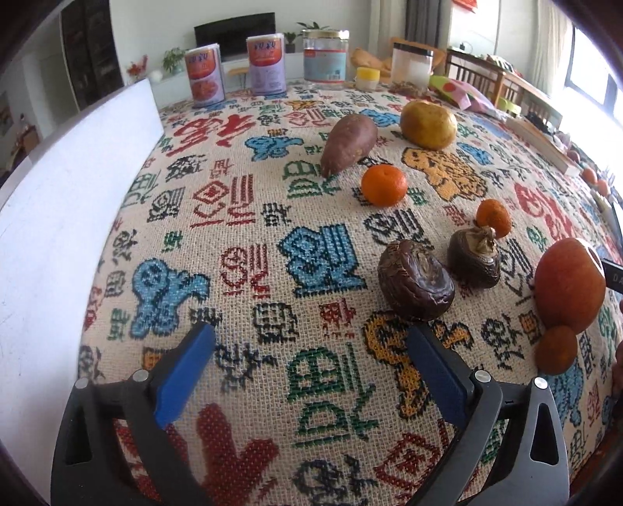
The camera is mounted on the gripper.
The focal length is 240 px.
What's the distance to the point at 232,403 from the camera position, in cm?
9.2 cm, roughly.
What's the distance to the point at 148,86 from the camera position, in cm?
21.2 cm, roughly.
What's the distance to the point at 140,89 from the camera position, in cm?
19.2 cm, roughly.
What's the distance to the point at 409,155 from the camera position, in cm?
21.7 cm, roughly.
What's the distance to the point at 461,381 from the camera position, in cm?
6.2 cm, roughly.
